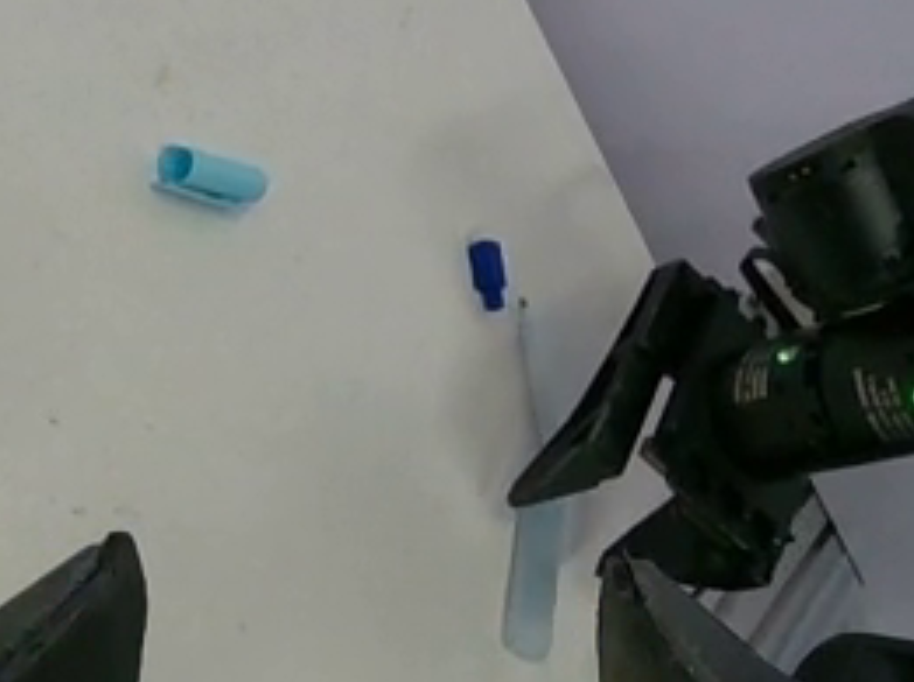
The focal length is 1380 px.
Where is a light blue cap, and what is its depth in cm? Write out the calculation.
Location: (208, 180)
Endpoints: (155, 165), (264, 194)
Apparent size = sqrt((264 - 155)^2 + (194 - 165)^2) = 113 px
Real size ≈ 4.4 cm
Distance = focal length * real size / apparent size = 1380 * 4.4 / 113 = 53.7 cm
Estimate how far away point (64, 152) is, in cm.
50.4
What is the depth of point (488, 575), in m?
0.613
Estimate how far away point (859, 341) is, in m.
0.488
